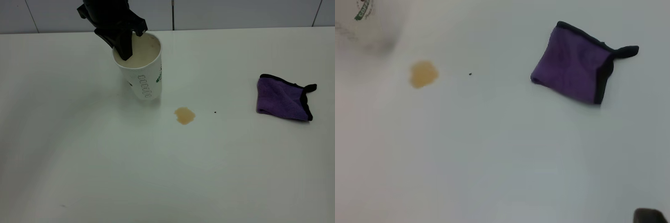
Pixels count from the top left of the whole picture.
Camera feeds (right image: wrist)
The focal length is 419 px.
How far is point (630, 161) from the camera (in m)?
0.532
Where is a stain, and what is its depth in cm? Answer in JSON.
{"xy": [423, 75], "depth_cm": 59.5}
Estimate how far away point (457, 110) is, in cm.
56.7
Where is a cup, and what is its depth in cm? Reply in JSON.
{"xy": [354, 6], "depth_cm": 52.2}
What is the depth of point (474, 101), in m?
0.574
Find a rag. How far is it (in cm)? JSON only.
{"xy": [577, 71], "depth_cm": 59.2}
